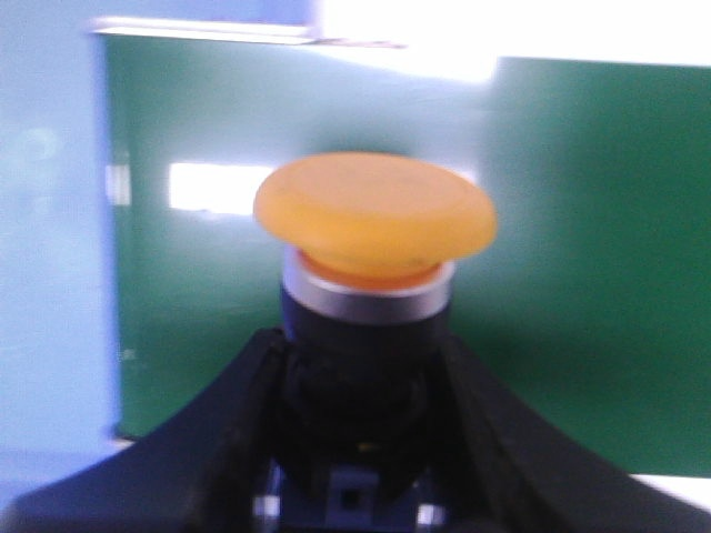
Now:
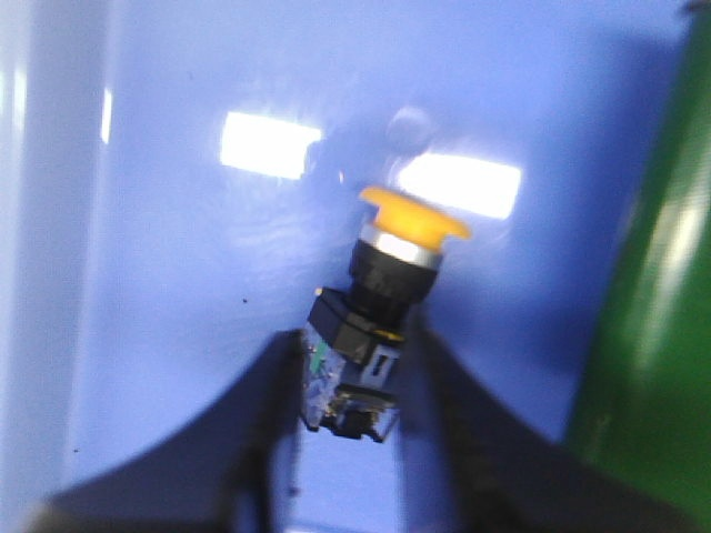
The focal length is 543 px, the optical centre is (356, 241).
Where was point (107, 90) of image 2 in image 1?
out of view
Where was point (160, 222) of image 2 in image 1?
out of view
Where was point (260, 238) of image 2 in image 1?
out of view
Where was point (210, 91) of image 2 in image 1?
out of view
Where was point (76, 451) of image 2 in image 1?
out of view
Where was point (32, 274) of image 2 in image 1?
out of view
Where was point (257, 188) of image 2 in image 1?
out of view
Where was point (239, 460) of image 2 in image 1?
on the gripper
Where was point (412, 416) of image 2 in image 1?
on the gripper
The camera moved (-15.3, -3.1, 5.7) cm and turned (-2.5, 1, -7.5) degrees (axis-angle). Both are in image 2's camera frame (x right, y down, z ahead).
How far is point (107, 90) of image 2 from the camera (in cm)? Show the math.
Same point in image 1: out of view, so can't triangulate
Depth ≈ 19.7 cm
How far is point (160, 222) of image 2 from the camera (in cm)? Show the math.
Same point in image 1: out of view, so can't triangulate
Depth ≈ 20.7 cm
